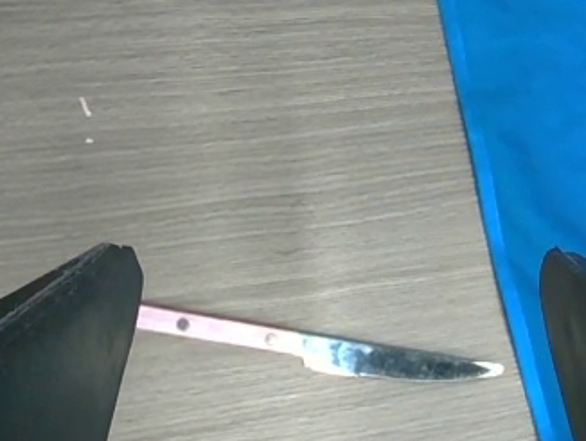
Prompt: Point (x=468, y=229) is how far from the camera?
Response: 39.4 cm

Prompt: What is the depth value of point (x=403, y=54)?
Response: 39.3 cm

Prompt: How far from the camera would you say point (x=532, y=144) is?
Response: 39.9 cm

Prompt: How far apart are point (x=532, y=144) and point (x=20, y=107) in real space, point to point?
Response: 28.0 cm

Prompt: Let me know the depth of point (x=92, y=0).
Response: 37.5 cm

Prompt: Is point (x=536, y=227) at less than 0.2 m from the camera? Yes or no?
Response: no

